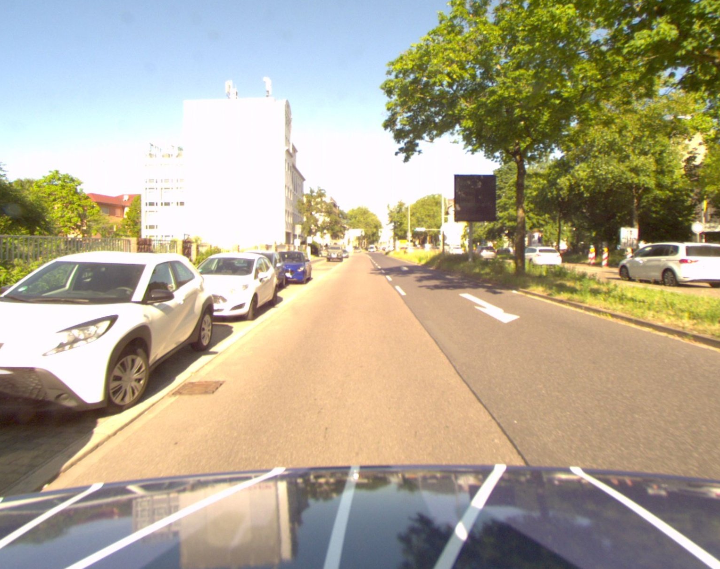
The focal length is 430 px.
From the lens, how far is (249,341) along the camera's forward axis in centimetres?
822

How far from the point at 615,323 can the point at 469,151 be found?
939 cm

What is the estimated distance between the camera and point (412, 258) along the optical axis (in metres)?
43.6

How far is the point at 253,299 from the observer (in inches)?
372

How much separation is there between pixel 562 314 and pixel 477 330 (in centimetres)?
266

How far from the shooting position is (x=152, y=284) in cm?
526

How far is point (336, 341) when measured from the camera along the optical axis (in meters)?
7.89

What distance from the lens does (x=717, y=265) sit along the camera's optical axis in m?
14.2

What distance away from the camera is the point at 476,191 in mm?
24311

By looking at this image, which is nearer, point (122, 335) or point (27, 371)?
point (27, 371)

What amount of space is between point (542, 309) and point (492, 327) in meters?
2.67

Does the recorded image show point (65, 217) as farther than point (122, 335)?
Yes

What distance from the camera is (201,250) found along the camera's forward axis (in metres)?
31.2

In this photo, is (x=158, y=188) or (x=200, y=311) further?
(x=158, y=188)

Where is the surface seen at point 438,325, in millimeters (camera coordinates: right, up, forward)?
(1588, -817, 8876)

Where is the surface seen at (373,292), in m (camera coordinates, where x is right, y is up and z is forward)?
(0.46, -0.25, 15.60)

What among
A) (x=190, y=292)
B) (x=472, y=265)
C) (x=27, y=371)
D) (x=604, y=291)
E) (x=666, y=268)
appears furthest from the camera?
(x=472, y=265)

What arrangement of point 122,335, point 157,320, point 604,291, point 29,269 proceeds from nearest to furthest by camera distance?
point 122,335
point 157,320
point 29,269
point 604,291

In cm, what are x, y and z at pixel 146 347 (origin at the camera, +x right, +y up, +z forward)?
(-234, -67, 473)

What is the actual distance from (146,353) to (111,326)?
0.60m

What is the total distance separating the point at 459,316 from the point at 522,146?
977 cm

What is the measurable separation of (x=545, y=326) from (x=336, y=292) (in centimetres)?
877

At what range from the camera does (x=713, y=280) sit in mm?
14228
